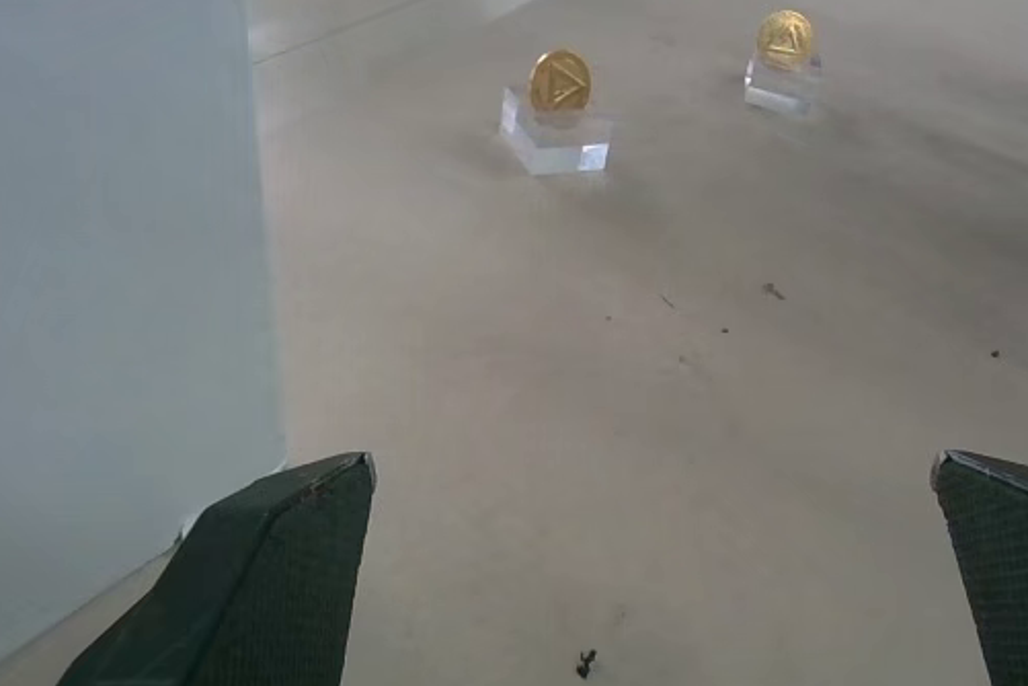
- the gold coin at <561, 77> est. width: 1.9 centimetres
